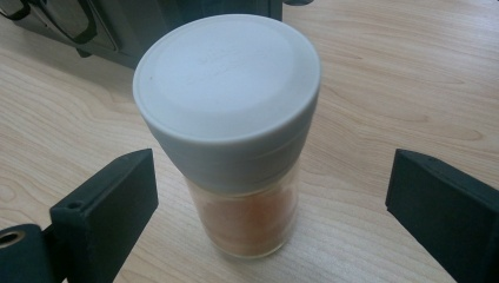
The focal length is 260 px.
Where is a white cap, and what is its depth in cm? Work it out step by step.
Position in the image: (227, 77)
Edge pixels: (158, 138), (318, 58)
Size in pixels = sqrt((318 - 158)^2 + (138 - 58)^2) = 179 px
True size: about 5.0 cm
Depth = focal length * true size / size in pixels = 260 * 5.0 / 179 = 7.3 cm
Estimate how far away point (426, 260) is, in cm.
16.1
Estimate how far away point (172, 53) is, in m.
0.078
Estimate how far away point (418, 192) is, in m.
0.079
